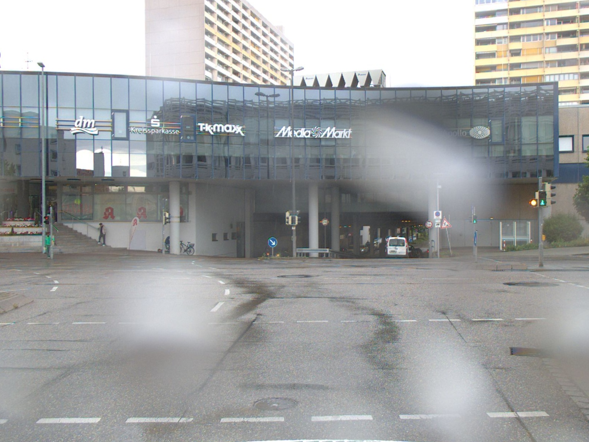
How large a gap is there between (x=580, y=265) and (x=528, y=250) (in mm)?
18006

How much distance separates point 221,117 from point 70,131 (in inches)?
425

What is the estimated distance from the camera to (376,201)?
57.2m

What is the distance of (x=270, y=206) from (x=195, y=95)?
59.5 ft

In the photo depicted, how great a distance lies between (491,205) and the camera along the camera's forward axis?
54087 mm

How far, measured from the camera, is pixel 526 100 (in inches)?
1824

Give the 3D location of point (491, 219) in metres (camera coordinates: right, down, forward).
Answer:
(17.76, -0.08, 54.16)

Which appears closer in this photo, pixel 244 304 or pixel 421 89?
pixel 244 304

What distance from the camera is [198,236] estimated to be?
50.3 m

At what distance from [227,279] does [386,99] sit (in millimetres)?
32255

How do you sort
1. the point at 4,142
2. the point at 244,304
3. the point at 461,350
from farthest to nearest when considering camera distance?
the point at 4,142, the point at 244,304, the point at 461,350

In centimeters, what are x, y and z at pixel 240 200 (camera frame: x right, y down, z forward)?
(-526, -196, 5901)

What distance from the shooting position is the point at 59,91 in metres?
42.4

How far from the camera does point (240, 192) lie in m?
59.1

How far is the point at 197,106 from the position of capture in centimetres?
4483

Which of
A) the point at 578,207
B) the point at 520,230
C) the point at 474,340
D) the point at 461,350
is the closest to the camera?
the point at 461,350

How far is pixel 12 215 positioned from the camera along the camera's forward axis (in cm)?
4878

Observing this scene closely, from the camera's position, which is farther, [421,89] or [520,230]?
[520,230]

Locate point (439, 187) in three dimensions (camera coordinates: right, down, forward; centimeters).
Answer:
(1074, -240, 4452)

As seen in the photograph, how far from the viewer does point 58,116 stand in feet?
139

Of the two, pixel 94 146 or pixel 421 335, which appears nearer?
pixel 421 335

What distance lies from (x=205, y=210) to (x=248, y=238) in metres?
9.29

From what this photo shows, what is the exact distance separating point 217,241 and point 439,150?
67.4 feet
